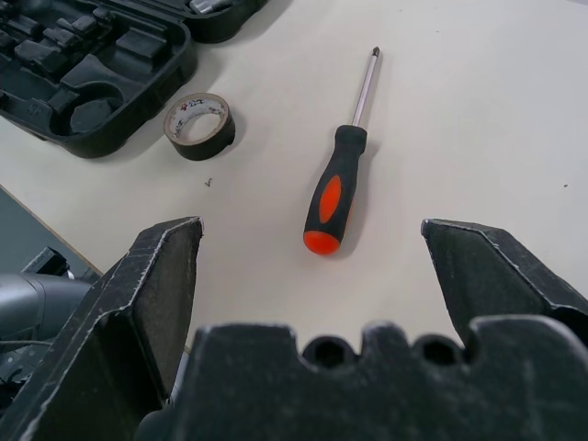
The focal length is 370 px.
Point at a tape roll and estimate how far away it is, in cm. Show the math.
Position in the image: (197, 105)
Edges: (172, 144), (228, 106)
Span in the image = sqrt((228 - 172)^2 + (144 - 106)^2) = 68 px
Actual span: about 4.9 cm
Distance from the camera = focal length * actual span / span in the image = 370 * 4.9 / 68 = 26.7 cm
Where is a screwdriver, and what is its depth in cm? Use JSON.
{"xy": [332, 202], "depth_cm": 21.4}
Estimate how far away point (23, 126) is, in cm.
27.4
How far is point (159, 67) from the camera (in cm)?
31.1
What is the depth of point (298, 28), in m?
0.314
